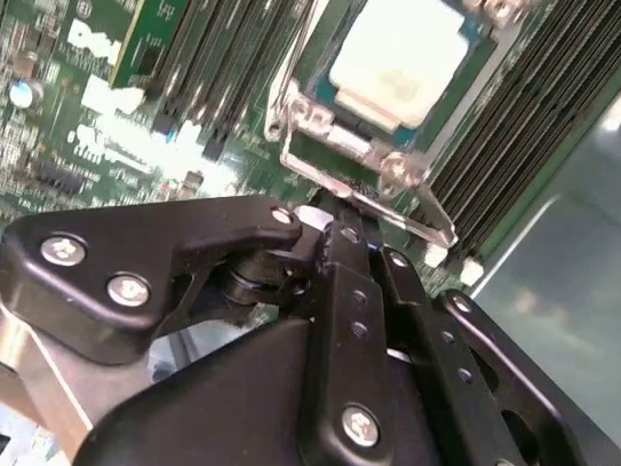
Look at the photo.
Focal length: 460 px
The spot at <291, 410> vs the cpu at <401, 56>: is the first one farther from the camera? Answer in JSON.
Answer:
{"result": false}
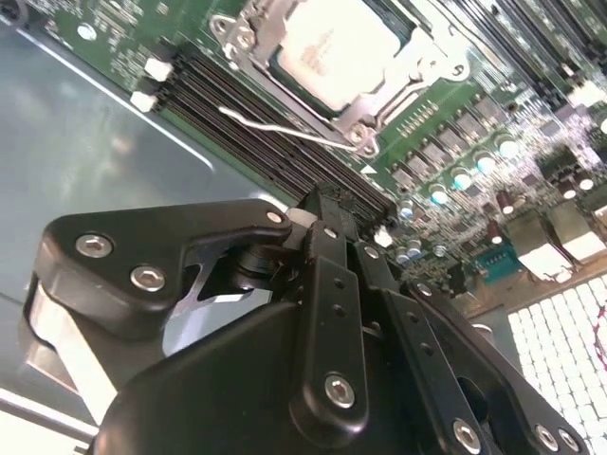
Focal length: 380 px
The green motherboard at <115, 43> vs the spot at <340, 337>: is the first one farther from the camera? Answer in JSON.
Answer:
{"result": true}
